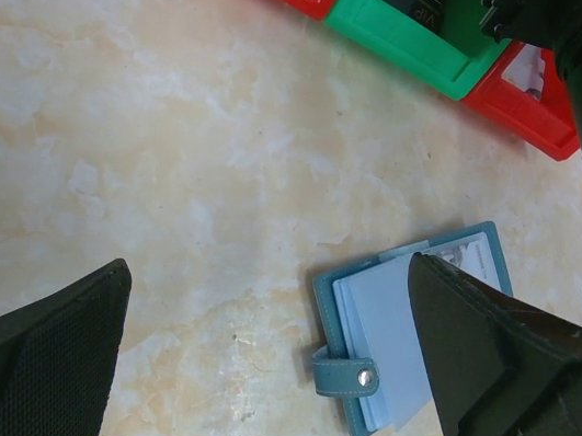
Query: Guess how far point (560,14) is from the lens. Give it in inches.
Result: Depth: 9.2 in.
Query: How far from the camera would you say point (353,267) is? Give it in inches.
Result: 11.9 in from the camera.
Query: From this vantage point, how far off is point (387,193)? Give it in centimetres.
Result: Roughly 33.8 cm.
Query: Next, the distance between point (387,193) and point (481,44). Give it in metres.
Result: I'd say 0.121 m.
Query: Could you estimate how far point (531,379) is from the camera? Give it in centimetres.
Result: Roughly 8.2 cm from the viewpoint.
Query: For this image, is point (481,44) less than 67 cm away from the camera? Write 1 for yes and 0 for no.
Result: 1
